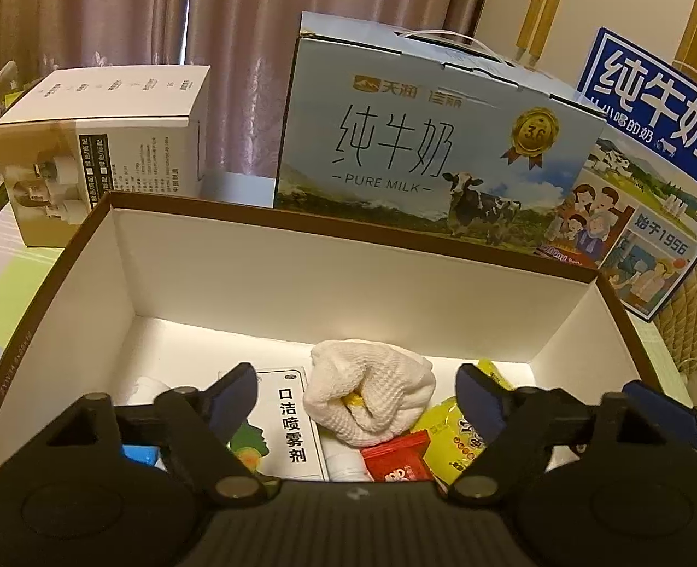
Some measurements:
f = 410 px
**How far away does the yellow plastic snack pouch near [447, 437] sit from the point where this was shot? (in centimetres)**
around 26.8 centimeters

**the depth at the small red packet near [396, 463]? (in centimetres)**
around 24.0 centimeters

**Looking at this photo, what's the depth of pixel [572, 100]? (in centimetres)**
around 28.3 centimeters

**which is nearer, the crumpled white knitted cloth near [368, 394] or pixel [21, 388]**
pixel [21, 388]

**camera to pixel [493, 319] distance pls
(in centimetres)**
around 29.1 centimeters

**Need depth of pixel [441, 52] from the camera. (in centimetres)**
around 27.6 centimeters

